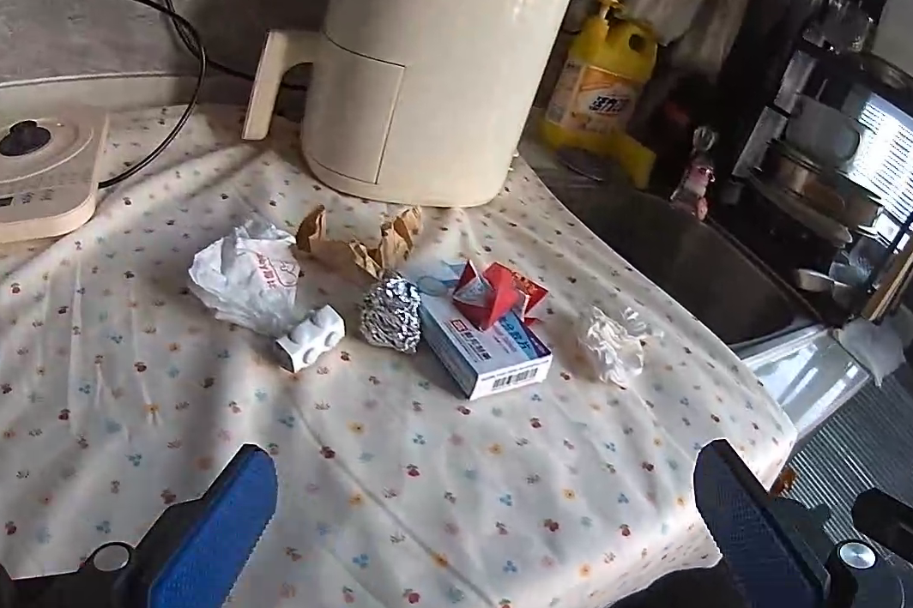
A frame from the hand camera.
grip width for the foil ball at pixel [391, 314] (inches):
1.5
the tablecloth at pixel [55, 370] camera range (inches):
8.9
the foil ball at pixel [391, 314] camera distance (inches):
12.3
